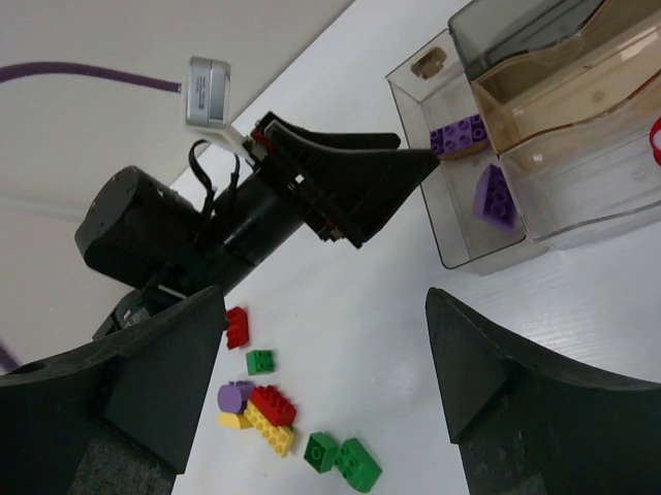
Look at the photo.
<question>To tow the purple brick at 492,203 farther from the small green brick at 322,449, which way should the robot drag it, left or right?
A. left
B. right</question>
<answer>B</answer>
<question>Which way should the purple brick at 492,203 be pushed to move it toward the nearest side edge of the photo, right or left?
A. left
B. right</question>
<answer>B</answer>
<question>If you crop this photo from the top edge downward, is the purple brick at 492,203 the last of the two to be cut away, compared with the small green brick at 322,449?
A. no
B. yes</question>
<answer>A</answer>
